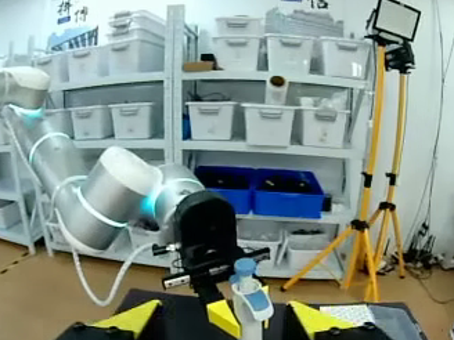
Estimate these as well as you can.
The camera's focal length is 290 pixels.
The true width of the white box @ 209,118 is 0.25 m.
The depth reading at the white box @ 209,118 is 1.67 m.
